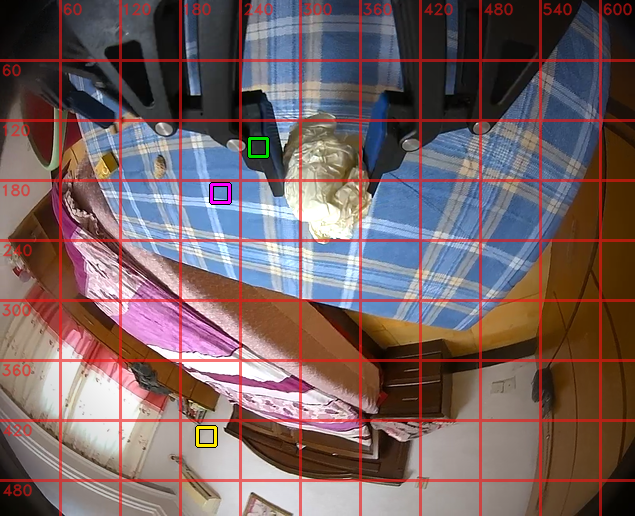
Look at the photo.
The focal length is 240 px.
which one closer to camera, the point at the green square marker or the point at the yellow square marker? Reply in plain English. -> The point at the green square marker is closer.
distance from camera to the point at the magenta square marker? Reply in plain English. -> 0.21 m.
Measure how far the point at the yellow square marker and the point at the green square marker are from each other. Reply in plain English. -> Best guess: 3.66 m.
